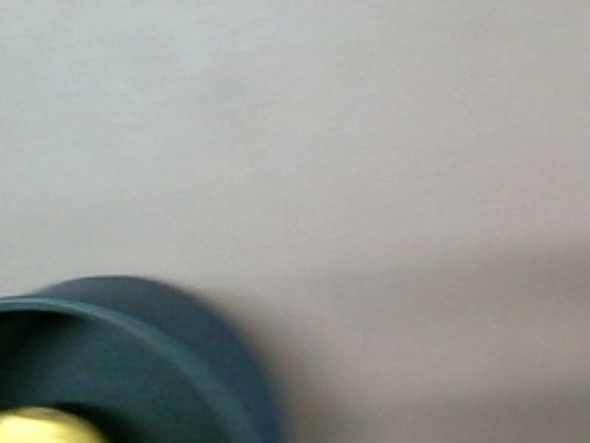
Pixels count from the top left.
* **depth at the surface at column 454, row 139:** 0.369 m.
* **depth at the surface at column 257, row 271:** 0.391 m.
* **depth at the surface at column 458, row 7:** 0.364 m.
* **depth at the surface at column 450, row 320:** 0.378 m.
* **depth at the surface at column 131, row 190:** 0.397 m.
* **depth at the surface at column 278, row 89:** 0.380 m.
